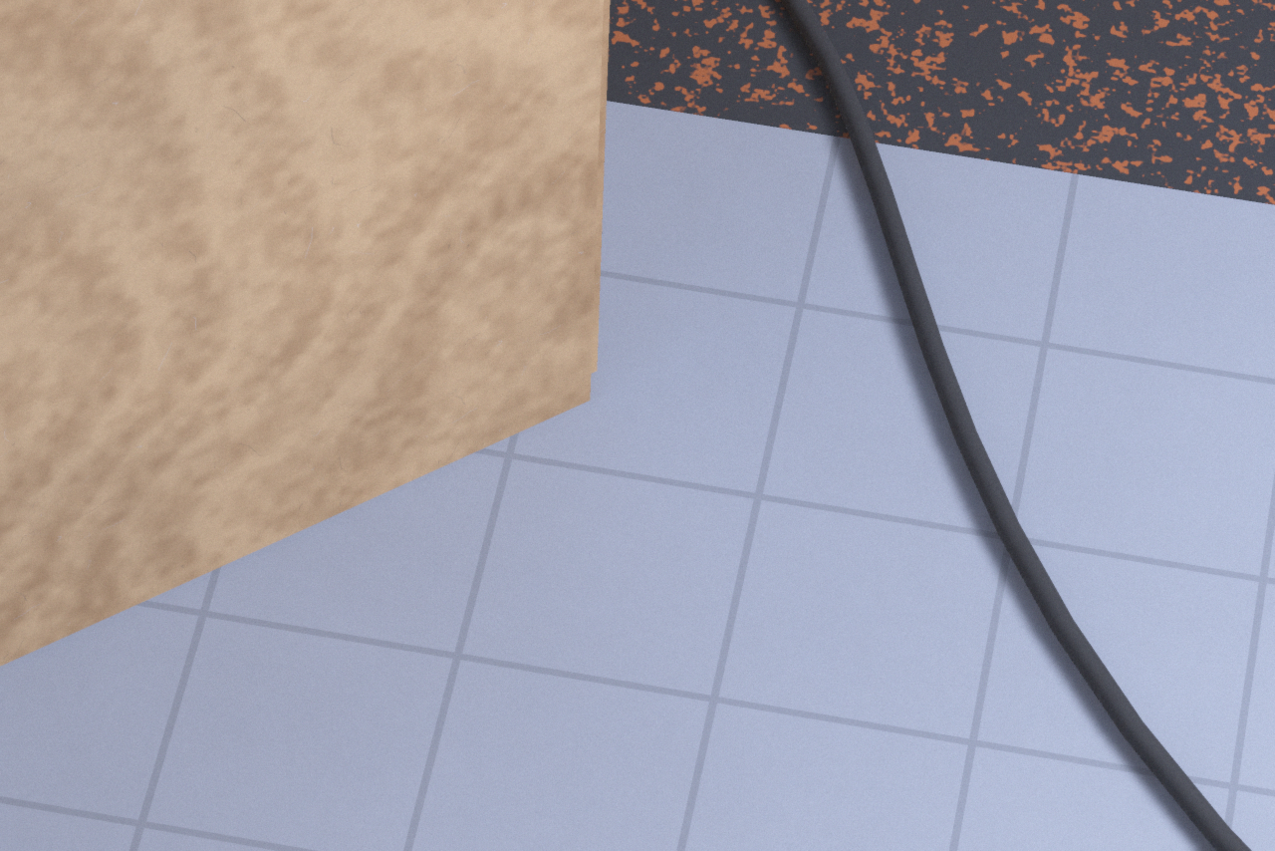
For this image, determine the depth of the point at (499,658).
713 mm or so.
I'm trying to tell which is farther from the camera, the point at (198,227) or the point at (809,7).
The point at (809,7) is the more distant one.
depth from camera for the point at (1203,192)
About 767 mm from the camera.
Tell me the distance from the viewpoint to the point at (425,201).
Depth: 687 mm.
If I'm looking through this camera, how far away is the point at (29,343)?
That's 664 mm.
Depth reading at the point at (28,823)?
Depth: 694 mm.
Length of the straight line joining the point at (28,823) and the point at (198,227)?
I get 85 mm.
